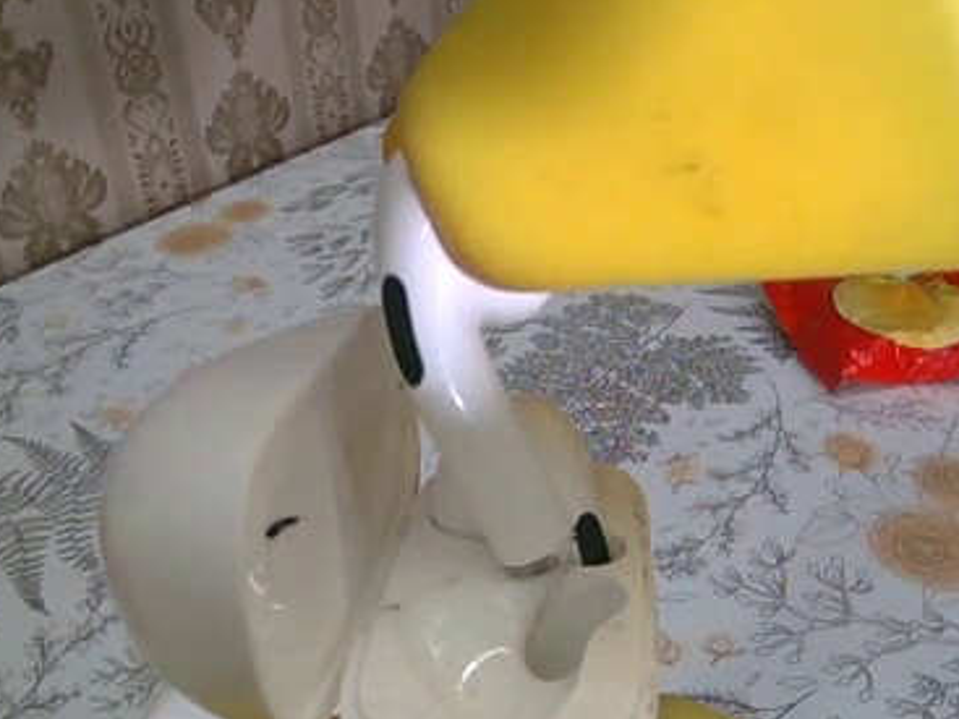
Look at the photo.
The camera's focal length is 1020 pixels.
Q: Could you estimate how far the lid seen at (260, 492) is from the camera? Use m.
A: 0.062 m
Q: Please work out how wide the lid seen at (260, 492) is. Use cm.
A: 2.2 cm
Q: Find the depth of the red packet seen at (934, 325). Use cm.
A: 43.2 cm
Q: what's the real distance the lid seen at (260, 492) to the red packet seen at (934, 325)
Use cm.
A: 42.3 cm
